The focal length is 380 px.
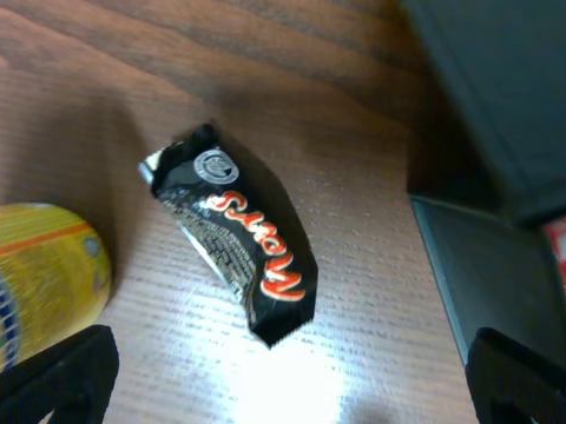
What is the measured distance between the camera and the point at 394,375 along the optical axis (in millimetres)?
157

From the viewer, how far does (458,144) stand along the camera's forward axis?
0.471 ft

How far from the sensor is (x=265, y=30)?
14.3cm

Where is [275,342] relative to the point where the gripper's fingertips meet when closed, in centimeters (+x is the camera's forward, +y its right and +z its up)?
(4.0, -0.3, -1.2)

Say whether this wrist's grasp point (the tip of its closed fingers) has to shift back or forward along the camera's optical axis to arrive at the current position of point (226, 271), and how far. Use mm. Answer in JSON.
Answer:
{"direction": "forward", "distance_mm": 48}

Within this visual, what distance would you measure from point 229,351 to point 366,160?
0.096 metres

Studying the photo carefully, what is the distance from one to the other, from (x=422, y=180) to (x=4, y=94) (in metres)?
0.168

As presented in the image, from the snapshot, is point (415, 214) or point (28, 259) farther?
point (415, 214)

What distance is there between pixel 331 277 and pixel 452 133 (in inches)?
2.83

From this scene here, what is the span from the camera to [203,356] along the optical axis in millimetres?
161

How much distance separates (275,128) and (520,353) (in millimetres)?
107

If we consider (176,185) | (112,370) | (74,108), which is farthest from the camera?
(74,108)

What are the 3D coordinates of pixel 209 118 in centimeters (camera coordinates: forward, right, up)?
(14.8, -2.8, 3.6)

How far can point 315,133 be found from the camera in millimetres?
146

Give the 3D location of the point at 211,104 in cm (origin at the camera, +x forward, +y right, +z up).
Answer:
(14.7, -2.7, 4.1)

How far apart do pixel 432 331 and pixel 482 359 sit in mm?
70

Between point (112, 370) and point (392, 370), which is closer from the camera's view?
point (112, 370)

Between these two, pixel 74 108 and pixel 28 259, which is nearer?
pixel 28 259

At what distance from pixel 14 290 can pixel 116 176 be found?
6.1 cm

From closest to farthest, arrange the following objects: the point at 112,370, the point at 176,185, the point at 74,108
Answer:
the point at 112,370 → the point at 176,185 → the point at 74,108

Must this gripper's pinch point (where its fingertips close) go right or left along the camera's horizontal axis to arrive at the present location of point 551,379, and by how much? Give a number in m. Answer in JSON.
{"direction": "right", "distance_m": 0.046}

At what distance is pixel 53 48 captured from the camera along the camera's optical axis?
0.486 ft

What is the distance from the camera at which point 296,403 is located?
0.161 meters

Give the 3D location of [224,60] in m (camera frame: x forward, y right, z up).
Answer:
(0.145, -0.022, 0.057)

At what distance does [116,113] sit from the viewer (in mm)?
150

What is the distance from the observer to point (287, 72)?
0.473 ft

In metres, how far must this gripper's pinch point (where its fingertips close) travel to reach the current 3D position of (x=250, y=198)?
0.055
